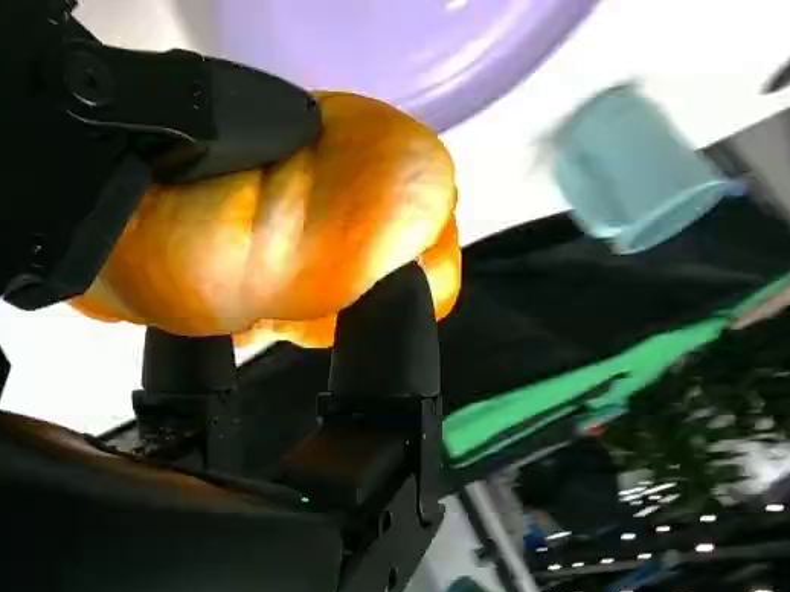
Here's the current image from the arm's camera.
Query: Can you estimate how wide the teal mug at (635, 183) actually is? Answer in a sentence.
Result: It measures about 4.5 inches.
Query: In this picture, how far from the camera is the teal mug at (635, 183)? Answer in a sentence.
Result: I'd say 15.3 inches.
